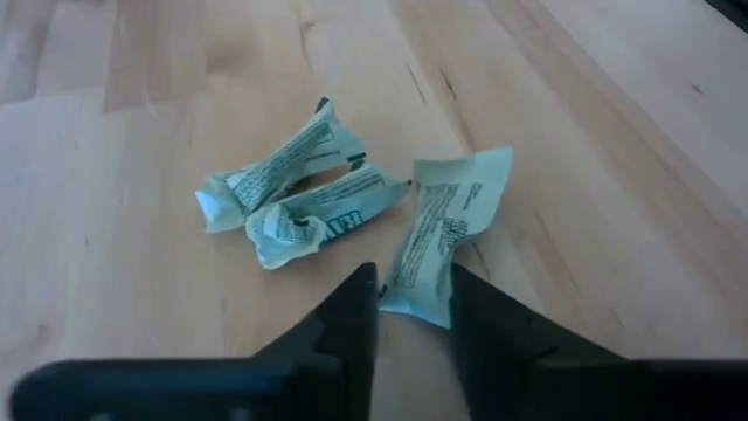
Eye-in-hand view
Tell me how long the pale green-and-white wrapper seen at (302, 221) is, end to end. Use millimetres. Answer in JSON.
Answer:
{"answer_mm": 48}
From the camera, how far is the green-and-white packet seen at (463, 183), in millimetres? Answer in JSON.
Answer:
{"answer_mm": 111}
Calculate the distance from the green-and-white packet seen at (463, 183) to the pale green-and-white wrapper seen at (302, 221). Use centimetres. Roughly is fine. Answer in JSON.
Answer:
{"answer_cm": 5}
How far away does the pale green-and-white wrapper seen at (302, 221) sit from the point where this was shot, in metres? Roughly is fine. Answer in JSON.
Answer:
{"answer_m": 0.11}
